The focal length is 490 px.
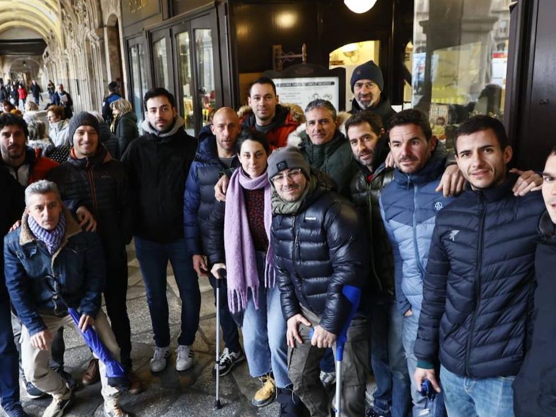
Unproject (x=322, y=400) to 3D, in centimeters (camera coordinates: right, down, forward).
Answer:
(27, 117, 296)

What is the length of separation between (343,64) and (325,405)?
23.3ft

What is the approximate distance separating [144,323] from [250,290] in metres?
1.97

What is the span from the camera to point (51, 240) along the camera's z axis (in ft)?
9.89

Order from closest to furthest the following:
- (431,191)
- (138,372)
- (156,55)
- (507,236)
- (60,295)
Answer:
1. (507,236)
2. (431,191)
3. (60,295)
4. (138,372)
5. (156,55)

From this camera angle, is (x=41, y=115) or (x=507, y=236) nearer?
(x=507, y=236)

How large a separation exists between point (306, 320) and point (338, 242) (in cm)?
54

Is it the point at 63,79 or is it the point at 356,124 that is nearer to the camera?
the point at 356,124

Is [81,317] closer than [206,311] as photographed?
Yes

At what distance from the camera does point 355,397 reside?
2.64 m

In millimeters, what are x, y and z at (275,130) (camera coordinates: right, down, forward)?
(-19, -615, 3858)

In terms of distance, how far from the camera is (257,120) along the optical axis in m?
3.88

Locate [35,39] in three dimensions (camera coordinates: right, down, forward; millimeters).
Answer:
(-26232, -18299, 53179)

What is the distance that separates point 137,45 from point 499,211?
375 inches

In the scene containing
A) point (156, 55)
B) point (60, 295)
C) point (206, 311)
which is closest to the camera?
point (60, 295)

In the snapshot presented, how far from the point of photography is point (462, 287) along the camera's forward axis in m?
2.03

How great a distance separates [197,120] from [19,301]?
5.46 metres

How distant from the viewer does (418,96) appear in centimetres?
389

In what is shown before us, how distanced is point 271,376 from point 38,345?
1.58 meters

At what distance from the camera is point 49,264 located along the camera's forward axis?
3.07m

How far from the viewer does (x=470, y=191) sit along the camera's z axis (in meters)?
2.06

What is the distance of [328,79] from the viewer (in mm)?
5402

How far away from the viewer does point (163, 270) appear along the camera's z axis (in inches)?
153
